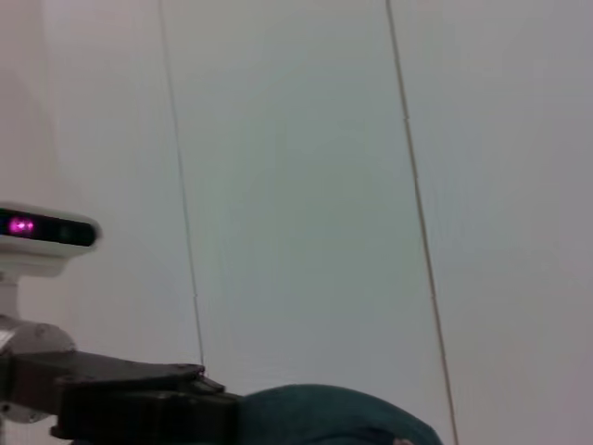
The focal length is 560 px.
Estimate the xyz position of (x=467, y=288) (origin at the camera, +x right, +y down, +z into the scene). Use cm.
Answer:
(14.2, 5.6, 48.6)

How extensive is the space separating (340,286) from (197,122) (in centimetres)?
29.6

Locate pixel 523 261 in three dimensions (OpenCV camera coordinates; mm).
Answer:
(178, 30, 454)

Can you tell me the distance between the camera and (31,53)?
1.01m

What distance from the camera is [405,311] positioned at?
1.727 feet

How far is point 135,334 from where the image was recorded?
819 mm

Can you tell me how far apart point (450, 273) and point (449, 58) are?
18.7 centimetres

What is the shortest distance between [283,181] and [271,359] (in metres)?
0.20

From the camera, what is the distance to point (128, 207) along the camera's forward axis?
82.6cm

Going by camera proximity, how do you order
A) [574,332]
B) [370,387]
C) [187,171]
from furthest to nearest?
[187,171], [370,387], [574,332]

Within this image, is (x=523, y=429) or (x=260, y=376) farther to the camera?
(x=260, y=376)

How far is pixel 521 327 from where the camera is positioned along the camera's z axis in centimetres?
45.8

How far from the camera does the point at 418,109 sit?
51.0 cm

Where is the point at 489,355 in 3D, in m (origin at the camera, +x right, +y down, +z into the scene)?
(0.157, 0.110, 0.476)

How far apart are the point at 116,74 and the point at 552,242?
65.8cm

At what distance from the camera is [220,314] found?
0.70 metres

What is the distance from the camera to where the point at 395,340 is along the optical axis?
1.753 ft

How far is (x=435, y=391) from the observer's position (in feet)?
1.67

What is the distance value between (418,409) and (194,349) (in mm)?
327

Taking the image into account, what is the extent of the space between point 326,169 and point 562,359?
0.28 m

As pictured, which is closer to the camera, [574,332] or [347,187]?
[574,332]

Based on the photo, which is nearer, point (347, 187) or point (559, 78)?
point (559, 78)

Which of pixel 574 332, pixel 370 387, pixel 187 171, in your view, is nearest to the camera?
pixel 574 332
